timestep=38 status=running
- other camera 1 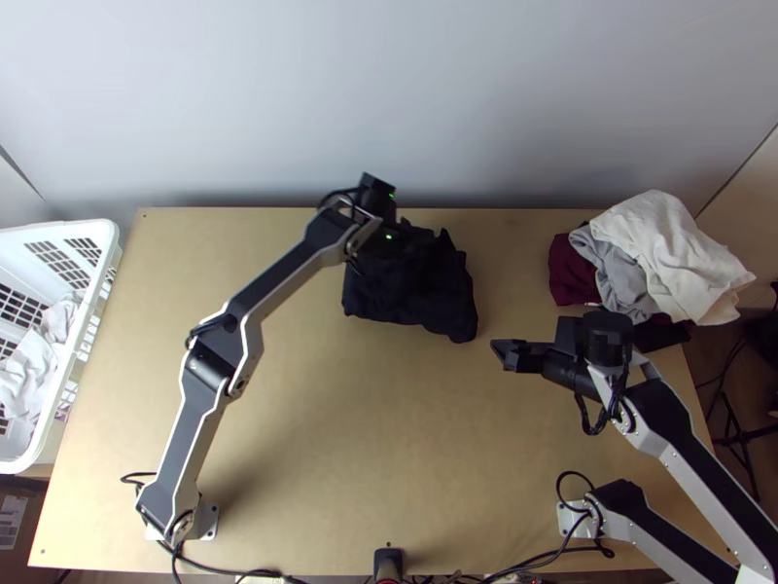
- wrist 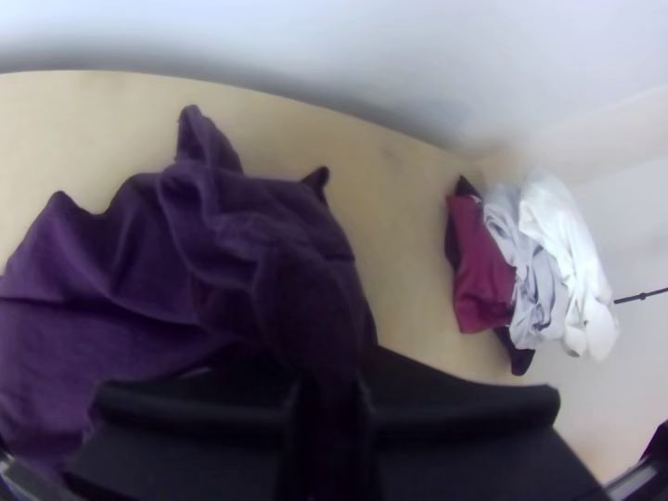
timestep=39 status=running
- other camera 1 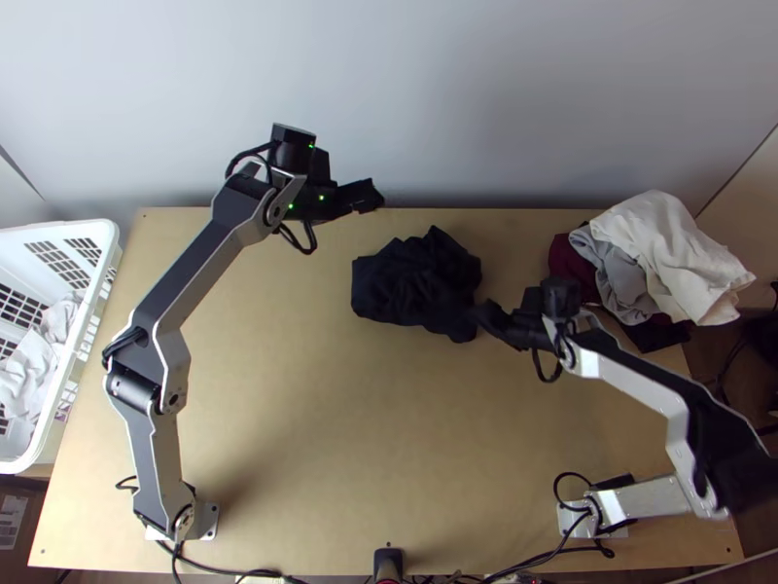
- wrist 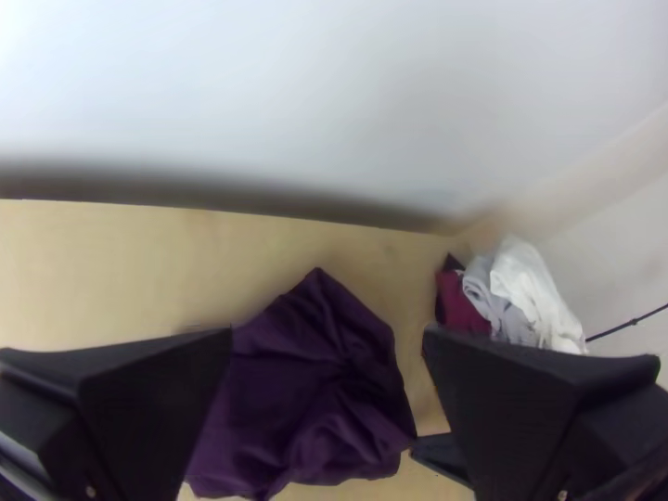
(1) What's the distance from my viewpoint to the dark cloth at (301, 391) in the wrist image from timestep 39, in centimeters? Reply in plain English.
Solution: Relative to the camera, the dark cloth at (301, 391) in the wrist image from timestep 39 sits at a depth of 28.5 centimeters.
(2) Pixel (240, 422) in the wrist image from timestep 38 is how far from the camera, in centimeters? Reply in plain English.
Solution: Pixel (240, 422) in the wrist image from timestep 38 sits 4.0 centimeters from the camera.
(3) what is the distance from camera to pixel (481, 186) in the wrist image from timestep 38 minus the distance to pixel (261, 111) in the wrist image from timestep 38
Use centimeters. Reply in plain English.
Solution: Behind pixel (261, 111) in the wrist image from timestep 38, at a greater camera distance, sits pixel (481, 186) in the wrist image from timestep 38, by 28.9 centimeters.
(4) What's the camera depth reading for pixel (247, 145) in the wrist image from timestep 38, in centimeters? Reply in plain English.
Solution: Pixel (247, 145) in the wrist image from timestep 38 sits 24.6 centimeters from the camera.
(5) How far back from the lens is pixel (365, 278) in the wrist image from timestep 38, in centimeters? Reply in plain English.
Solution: Seen from the camera, pixel (365, 278) in the wrist image from timestep 38 lies at a depth of 29.4 centimeters.
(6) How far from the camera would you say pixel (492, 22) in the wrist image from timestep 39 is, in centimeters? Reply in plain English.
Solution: Pixel (492, 22) in the wrist image from timestep 39 lies at roughly 29.9 centimeters from the camera.
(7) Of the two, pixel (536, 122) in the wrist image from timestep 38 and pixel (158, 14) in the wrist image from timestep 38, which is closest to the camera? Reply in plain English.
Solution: Looking at pixel (536, 122) in the wrist image from timestep 38 and pixel (158, 14) in the wrist image from timestep 38, the camera sits closer to pixel (158, 14) in the wrist image from timestep 38.
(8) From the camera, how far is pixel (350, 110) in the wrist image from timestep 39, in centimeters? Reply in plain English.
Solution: From where the picture was taken, pixel (350, 110) in the wrist image from timestep 39 is about 42.7 centimeters away.
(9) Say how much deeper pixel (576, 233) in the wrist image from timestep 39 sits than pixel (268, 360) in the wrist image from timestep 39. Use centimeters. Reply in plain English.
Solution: Along the optical axis, pixel (576, 233) in the wrist image from timestep 39 is offset behind pixel (268, 360) in the wrist image from timestep 39 by 112.4 centimeters.
